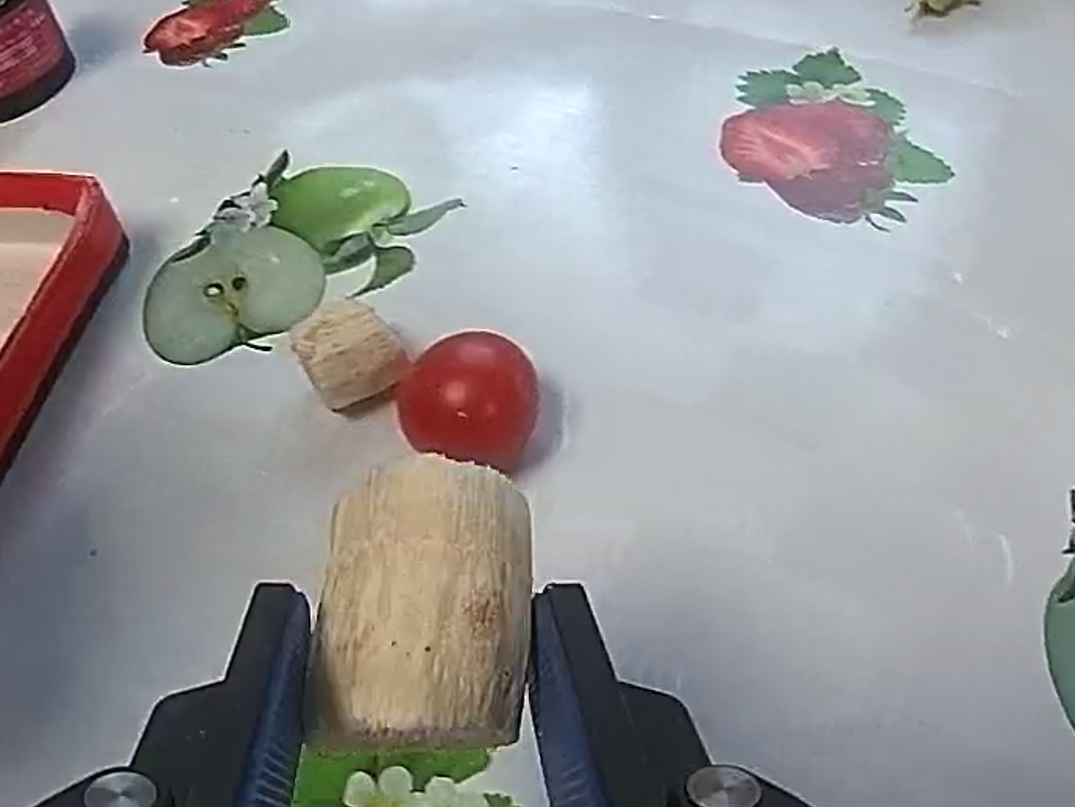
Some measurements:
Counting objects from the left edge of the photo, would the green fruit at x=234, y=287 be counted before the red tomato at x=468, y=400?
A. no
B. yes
B.
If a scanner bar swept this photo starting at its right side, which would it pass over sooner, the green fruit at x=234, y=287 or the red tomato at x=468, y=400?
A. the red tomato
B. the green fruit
A.
